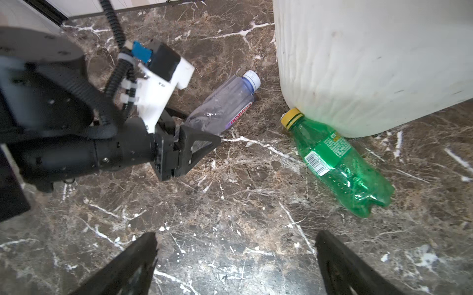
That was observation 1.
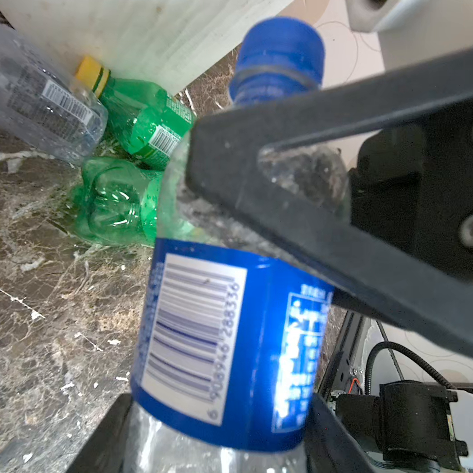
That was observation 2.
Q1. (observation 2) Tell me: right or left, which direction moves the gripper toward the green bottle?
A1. left

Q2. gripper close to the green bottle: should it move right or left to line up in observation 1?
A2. right

